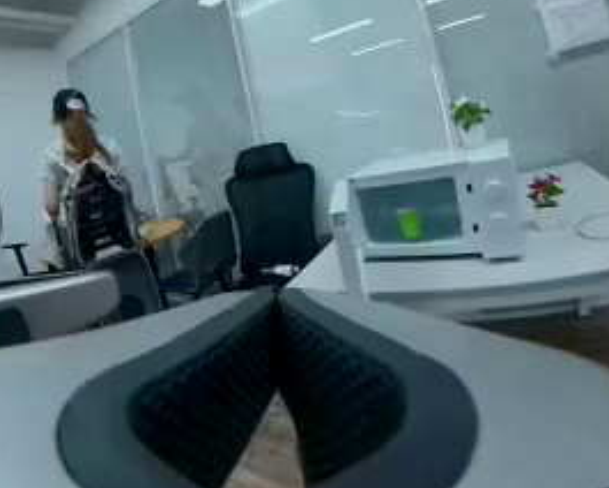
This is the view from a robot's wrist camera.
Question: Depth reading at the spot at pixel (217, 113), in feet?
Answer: 7.0 ft

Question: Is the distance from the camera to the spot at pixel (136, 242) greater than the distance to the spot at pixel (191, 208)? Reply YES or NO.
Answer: NO

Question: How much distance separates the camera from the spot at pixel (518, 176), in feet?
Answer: 5.0 ft

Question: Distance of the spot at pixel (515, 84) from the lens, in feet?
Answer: 4.6 ft

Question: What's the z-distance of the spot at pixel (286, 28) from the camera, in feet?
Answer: 5.7 ft

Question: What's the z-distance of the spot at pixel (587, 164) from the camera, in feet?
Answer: 4.6 ft

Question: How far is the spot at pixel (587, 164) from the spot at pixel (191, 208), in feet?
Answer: 8.1 ft

